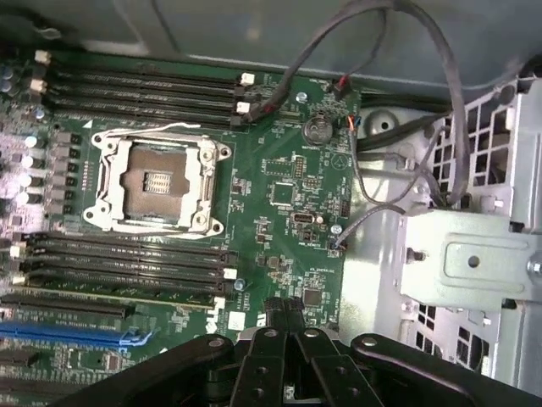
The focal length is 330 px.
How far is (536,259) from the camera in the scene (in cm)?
17.0

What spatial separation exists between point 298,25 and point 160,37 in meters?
0.09

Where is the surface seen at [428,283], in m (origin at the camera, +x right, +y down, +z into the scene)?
(0.082, 0.039, 0.172)

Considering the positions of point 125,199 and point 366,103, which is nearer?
point 125,199

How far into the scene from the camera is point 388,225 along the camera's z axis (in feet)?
0.84

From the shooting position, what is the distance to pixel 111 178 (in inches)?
9.45

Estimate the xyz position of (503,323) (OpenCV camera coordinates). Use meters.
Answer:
(0.122, 0.060, 0.172)

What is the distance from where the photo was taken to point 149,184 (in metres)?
0.24

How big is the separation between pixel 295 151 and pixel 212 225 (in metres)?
0.08

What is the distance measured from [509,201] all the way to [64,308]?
0.948 ft

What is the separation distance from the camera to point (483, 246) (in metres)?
0.17

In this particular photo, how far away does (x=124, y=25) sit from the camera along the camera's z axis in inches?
8.28

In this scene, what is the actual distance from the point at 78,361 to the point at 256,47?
258 mm

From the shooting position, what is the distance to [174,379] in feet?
0.28

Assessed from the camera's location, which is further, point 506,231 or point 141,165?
point 141,165

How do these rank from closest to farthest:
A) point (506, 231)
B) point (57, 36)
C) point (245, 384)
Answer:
point (245, 384) < point (506, 231) < point (57, 36)

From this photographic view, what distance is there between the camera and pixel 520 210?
0.17 m

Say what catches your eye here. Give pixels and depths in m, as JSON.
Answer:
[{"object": "empty CPU socket", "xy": [158, 182], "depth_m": 0.244}, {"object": "motherboard", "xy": [279, 187], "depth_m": 0.248}, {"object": "metal drive cage", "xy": [474, 254], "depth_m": 0.170}]
